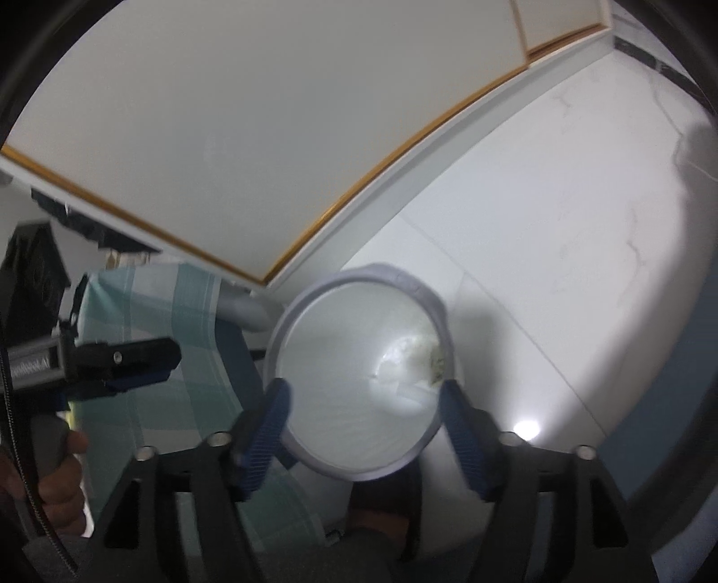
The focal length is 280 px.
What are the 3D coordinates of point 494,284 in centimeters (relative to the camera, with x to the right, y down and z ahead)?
(21.3, -4.4, 42.4)

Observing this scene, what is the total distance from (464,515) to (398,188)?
0.598 m

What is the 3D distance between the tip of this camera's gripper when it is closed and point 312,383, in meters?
0.224

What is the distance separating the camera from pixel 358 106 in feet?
1.084

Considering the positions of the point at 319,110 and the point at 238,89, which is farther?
the point at 319,110

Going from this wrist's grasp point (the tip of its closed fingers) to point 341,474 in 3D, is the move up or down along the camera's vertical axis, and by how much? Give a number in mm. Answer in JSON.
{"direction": "down", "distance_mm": 105}

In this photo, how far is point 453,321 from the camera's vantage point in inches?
17.45

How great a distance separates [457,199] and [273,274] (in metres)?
0.384

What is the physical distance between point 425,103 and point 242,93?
30.3 cm

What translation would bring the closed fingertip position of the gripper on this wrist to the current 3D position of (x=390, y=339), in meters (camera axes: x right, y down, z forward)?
(0.035, 0.006, 0.282)

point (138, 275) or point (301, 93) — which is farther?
point (138, 275)

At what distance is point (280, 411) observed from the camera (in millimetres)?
100

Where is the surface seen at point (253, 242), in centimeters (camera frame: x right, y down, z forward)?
(-18.5, -11.4, 42.2)

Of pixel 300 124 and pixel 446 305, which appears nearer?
pixel 300 124

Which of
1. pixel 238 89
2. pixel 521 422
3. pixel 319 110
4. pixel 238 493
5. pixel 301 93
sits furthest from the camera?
pixel 521 422

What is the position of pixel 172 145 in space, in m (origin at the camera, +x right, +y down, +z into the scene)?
(-0.238, -0.203, 0.232)

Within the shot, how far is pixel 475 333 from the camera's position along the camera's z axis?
0.421m

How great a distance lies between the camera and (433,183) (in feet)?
1.733

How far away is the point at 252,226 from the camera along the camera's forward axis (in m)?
0.399

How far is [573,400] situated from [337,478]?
35.4 centimetres

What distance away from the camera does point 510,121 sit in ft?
1.551

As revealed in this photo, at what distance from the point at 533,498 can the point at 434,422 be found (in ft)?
0.525

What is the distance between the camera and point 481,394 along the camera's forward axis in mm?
390

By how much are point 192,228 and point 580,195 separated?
665mm

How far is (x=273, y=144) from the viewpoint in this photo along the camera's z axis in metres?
0.315

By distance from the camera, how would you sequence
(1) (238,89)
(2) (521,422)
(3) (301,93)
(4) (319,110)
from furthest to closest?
(2) (521,422) > (4) (319,110) > (3) (301,93) > (1) (238,89)

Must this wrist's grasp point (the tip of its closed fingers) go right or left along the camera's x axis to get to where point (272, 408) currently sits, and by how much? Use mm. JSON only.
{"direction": "left", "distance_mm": 35}
